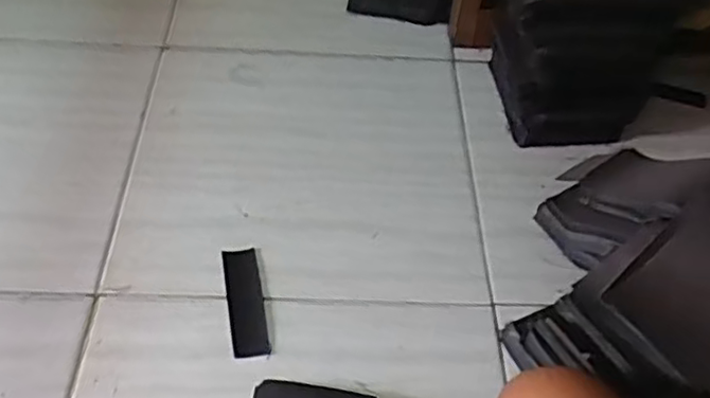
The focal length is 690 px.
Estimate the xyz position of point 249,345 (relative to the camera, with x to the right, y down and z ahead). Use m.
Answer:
(-0.099, 0.138, 0.650)

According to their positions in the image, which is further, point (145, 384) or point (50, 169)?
point (50, 169)

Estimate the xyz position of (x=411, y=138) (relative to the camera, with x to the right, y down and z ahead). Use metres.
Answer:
(0.070, -0.075, 0.851)

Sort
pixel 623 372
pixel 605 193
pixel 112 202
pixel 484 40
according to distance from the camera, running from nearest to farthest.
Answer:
pixel 623 372
pixel 605 193
pixel 112 202
pixel 484 40

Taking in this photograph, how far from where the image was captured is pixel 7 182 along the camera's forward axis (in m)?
0.764

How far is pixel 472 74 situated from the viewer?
3.102 feet

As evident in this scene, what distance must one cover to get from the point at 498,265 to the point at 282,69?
0.396m

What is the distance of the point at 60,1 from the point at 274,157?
436 millimetres

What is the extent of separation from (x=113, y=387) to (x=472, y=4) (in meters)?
0.644

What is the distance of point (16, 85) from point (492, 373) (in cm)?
66.1

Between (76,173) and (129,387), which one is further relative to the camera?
(76,173)

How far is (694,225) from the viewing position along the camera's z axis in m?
0.568

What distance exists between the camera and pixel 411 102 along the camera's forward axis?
35.11 inches

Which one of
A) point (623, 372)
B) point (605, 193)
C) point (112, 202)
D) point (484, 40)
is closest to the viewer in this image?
point (623, 372)

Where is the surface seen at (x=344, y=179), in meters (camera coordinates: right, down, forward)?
(-0.012, -0.023, 0.803)

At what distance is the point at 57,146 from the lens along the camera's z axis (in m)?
0.803

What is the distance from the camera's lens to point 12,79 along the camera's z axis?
864mm

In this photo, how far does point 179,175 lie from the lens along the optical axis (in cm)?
79.4

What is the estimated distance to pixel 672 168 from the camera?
67.6cm

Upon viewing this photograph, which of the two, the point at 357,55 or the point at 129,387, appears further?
the point at 357,55

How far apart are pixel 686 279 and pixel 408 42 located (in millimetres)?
548

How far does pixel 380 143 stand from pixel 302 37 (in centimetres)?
22.5

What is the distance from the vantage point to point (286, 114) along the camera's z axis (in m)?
0.876
